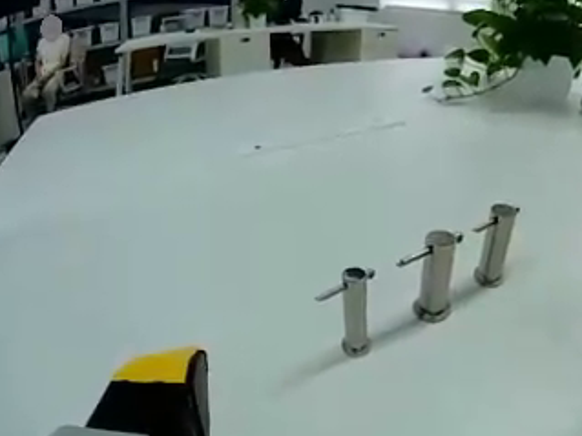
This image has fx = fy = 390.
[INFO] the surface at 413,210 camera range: 38 centimetres
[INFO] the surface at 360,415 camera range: 20 centimetres
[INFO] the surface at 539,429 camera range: 16 centimetres
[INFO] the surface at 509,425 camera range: 17 centimetres
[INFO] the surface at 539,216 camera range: 34 centimetres
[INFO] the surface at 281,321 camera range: 27 centimetres
